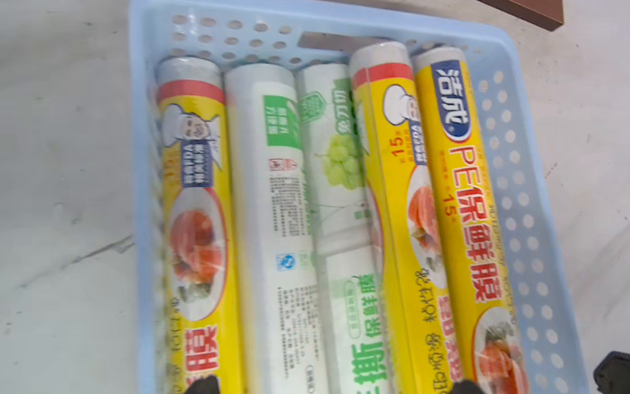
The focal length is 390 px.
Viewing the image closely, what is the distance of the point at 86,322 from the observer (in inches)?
9.49

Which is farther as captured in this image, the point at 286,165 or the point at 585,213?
the point at 585,213

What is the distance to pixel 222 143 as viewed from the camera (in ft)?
0.809

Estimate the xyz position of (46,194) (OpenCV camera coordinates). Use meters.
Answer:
(-0.159, -0.002, 0.245)

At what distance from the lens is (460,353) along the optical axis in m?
0.244

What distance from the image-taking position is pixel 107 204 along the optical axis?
25.4 cm

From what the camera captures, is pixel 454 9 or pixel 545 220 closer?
pixel 545 220

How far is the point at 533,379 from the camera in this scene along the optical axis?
28.2 cm

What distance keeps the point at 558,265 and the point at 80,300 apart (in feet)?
0.999

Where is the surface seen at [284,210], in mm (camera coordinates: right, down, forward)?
(-18, 7, 241)

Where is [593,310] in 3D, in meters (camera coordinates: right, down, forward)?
(0.273, 0.104, 0.372)

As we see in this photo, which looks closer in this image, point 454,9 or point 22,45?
point 22,45

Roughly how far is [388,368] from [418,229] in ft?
0.276

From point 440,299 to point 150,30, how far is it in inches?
8.50

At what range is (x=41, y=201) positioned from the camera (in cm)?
24.3

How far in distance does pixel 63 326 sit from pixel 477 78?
1.078ft

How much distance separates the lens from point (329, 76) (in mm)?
269

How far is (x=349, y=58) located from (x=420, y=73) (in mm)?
51

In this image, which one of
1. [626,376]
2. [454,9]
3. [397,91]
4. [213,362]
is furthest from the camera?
[454,9]

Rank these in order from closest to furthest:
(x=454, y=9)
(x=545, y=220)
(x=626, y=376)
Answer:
1. (x=626, y=376)
2. (x=545, y=220)
3. (x=454, y=9)

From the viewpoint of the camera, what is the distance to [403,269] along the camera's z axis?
0.232 metres

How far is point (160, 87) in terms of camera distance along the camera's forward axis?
24.6 centimetres

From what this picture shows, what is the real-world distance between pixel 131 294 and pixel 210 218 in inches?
2.71
